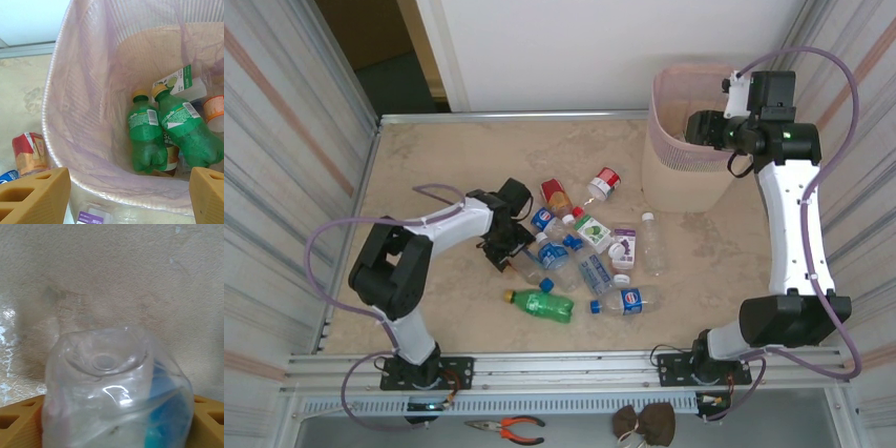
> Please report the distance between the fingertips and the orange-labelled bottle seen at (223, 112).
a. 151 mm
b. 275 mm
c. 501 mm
b
